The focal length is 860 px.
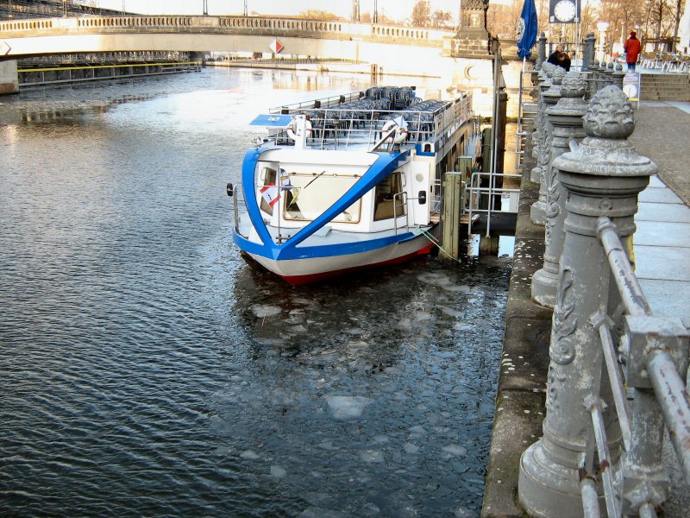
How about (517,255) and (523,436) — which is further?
(517,255)

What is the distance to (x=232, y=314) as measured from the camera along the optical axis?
15328 millimetres

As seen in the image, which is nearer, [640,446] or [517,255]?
[640,446]

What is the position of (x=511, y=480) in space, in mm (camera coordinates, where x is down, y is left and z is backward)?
(1205, -909, -4668)

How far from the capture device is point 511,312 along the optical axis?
7.46 meters

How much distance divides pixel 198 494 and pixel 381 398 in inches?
132

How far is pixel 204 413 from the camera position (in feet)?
36.4

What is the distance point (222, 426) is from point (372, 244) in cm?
743

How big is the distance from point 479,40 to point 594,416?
4273 centimetres

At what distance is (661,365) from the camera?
2121mm

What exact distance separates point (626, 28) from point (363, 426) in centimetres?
7190

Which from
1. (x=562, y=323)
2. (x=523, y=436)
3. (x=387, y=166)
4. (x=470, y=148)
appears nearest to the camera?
(x=562, y=323)

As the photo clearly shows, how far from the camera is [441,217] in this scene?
19344 millimetres

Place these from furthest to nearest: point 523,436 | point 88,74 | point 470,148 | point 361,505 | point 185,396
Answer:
point 88,74
point 470,148
point 185,396
point 361,505
point 523,436

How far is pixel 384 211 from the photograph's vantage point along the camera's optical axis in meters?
18.4

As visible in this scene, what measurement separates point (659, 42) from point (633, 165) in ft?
239

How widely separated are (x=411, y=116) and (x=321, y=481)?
14.4 m

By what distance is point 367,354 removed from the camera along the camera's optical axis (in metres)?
13.5

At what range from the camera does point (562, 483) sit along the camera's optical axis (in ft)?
13.3

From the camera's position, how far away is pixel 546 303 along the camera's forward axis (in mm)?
7637

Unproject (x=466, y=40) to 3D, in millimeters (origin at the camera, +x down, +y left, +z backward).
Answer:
(-11321, -6274, -44375)

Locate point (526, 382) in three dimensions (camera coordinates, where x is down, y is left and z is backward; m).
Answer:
(0.87, -1.27, -6.02)

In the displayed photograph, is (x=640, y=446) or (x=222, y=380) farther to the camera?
(x=222, y=380)
